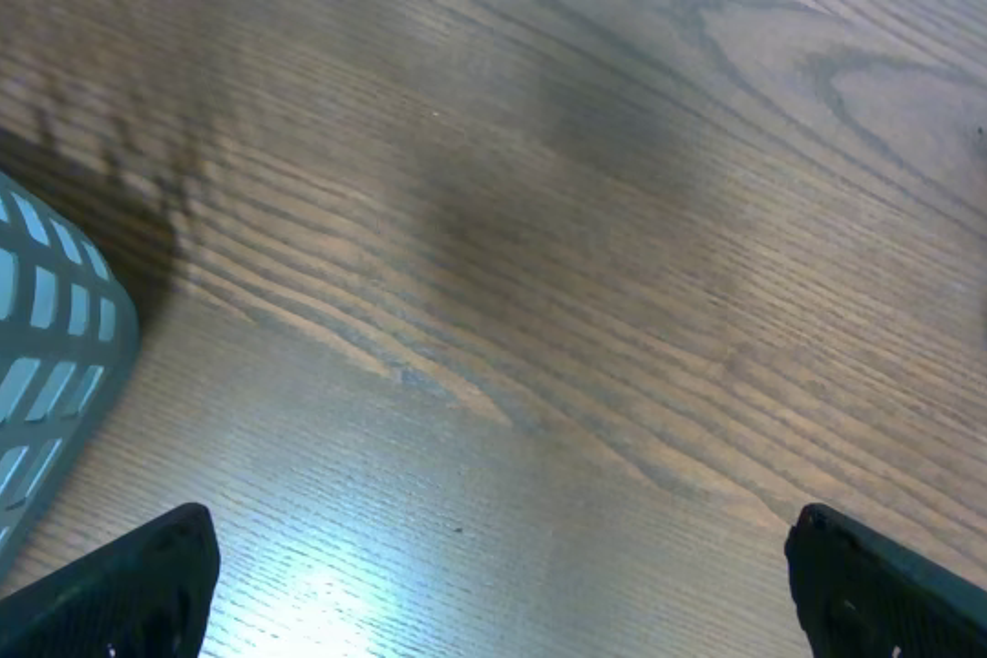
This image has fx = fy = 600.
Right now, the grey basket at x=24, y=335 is 175 mm from the gripper tips.
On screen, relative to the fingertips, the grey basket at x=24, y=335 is higher.
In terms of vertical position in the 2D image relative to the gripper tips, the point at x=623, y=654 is further down.
